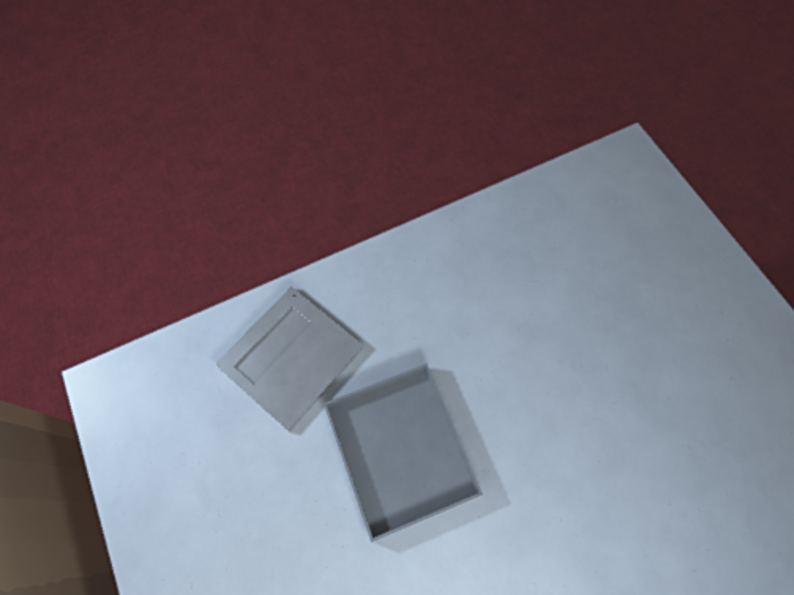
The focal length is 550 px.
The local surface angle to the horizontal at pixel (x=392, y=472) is 0 degrees.
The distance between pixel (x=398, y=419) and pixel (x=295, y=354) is 17.8 centimeters.
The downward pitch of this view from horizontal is 68 degrees.
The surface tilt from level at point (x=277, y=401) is 0 degrees.
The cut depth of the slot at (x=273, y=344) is 0.4 centimeters.
